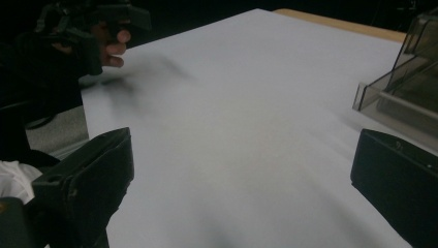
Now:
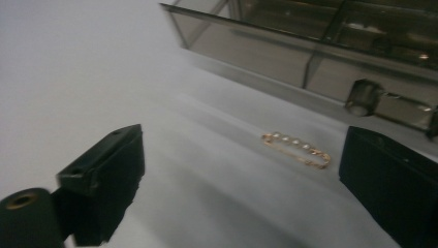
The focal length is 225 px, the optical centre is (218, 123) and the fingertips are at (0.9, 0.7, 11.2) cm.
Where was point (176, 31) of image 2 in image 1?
[359, 99]
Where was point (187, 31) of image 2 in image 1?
[367, 100]
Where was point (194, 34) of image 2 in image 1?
[367, 101]
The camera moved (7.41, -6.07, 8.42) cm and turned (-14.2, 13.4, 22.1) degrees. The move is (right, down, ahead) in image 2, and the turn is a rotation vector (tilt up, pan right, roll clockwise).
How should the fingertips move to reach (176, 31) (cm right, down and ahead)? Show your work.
Match in image 1: (359, 99)
Lens distortion: small
With the camera's turn undone = (359, 99) rotated by (14.2, -13.4, -22.1) degrees = (275, 5)
Parallax in x = 275 − 176 = 99 px
Pixels from centre = 275 − 218 = 57 px
Depth = (focal length × move right − pixels from centre × move ahead) / parallax = (225 × 7.41 − 57 × 8.42) / 99 = (1667.25 − 479.94) / 99 = 1187.31 / 99 = 12.0 cm
Right of the camera = (x − centre x) × depth / focal length = (176 − 218) × 12.0 / 225 = -2.2 cm
Down from the camera = (y − centre y) × depth / focal length = (31 − 123) × 12.0 / 225 = -4.9 cm
From the fingertips = (right, down, depth) − fingertips = (-2.2, -4.9, 12.0) − (0.9, 0.7, 11.2) = (-3.1, -5.6, 0.8) cm
Between the fingers? no
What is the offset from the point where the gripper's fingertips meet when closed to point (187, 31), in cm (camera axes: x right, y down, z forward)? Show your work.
Match in image 1: (367, 100)
Lens distortion: small
With the camera's turn undone = (367, 100) rotated by (14.2, -13.4, -22.1) degrees = (281, 4)
Parallax in x = 281 − 187 = 94 px
Pixels from centre = 281 − 218 = 63 px
Depth = (focal length × move right − pixels from centre × move ahead) / parallax = (225 × 7.41 − 63 × 8.42) / 94 = (1667.25 − 530.46) / 94 = 1136.79 / 94 = 12.1 cm
Right of the camera = (x − centre x) × depth / focal length = (187 − 218) × 12.1 / 225 = -1.7 cm
Down from the camera = (y − centre y) × depth / focal length = (31 − 123) × 12.1 / 225 = -4.9 cm
From the fingertips = (right, down, depth) − fingertips = (-1.7, -4.9, 12.1) − (0.9, 0.7, 11.2) = (-2.6, -5.6, 0.9) cm
Between the fingers? no
